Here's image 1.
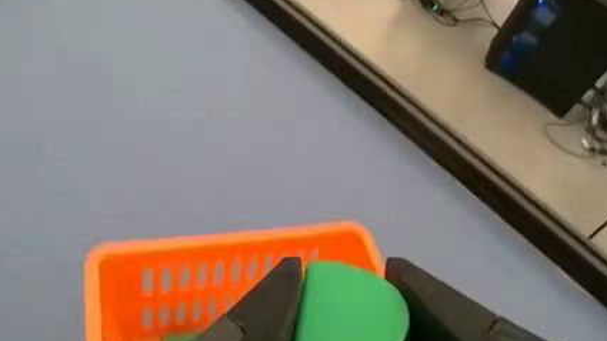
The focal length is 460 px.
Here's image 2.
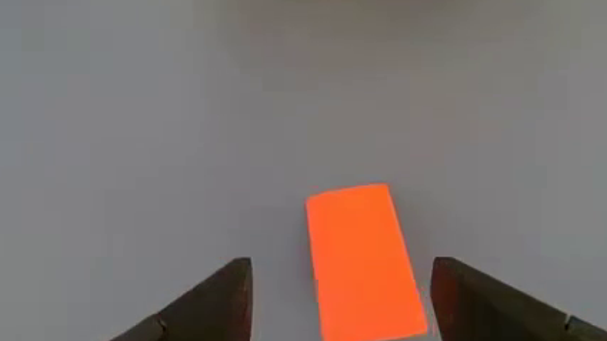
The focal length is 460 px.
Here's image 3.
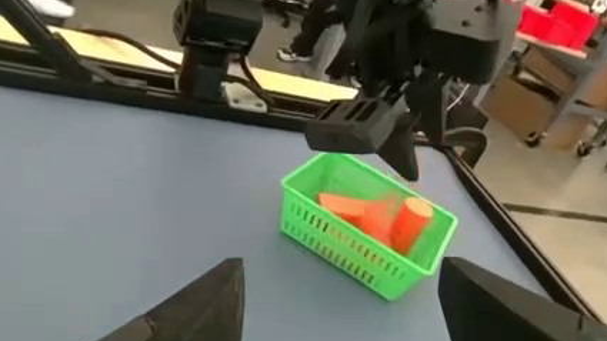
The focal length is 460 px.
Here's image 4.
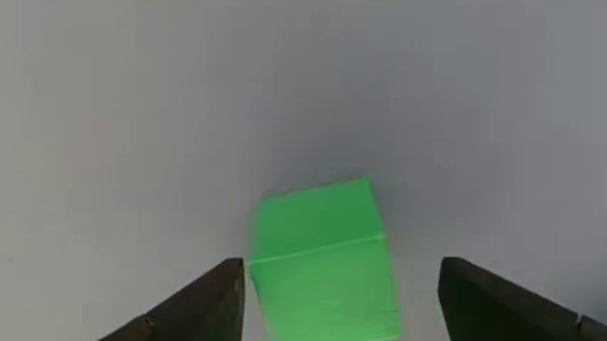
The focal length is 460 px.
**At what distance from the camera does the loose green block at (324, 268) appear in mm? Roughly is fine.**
From the lens, the loose green block at (324, 268) is about 101 millimetres away.

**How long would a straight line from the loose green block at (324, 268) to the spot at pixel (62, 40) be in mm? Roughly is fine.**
Measured point to point, the loose green block at (324, 268) and the spot at pixel (62, 40) are 82 millimetres apart.

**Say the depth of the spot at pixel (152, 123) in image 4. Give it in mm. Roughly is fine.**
Seen from the camera, the spot at pixel (152, 123) in image 4 lies at a depth of 117 millimetres.

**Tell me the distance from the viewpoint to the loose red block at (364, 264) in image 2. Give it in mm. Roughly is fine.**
The distance from the camera to the loose red block at (364, 264) in image 2 comes out to 137 millimetres.

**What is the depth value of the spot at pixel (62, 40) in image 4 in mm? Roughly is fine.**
The distance from the camera to the spot at pixel (62, 40) in image 4 is 110 millimetres.

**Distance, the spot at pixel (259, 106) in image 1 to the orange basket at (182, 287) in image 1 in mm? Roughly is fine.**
The estimated distance from the orange basket at (182, 287) in image 1 to the spot at pixel (259, 106) in image 1 is 165 millimetres.

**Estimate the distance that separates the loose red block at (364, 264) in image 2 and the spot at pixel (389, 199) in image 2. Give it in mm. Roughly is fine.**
Measured in 3D, the distance from the loose red block at (364, 264) in image 2 to the spot at pixel (389, 199) in image 2 is 26 millimetres.

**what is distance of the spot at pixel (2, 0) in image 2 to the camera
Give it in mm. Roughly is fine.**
Judging by eye, the spot at pixel (2, 0) in image 2 is 182 millimetres from the camera.

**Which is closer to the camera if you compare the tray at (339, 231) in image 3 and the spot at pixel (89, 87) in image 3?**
Between the tray at (339, 231) in image 3 and the spot at pixel (89, 87) in image 3, the lens is nearest to the tray at (339, 231) in image 3.

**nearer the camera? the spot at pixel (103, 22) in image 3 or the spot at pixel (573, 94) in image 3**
Of the spot at pixel (103, 22) in image 3 and the spot at pixel (573, 94) in image 3, the camera is closer to the spot at pixel (103, 22) in image 3.

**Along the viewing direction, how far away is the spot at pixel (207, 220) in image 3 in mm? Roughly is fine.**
The spot at pixel (207, 220) in image 3 is at a depth of 412 millimetres.

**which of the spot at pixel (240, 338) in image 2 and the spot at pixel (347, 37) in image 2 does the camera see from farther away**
Of the pair the spot at pixel (240, 338) in image 2 and the spot at pixel (347, 37) in image 2, the one farther out is the spot at pixel (347, 37) in image 2.

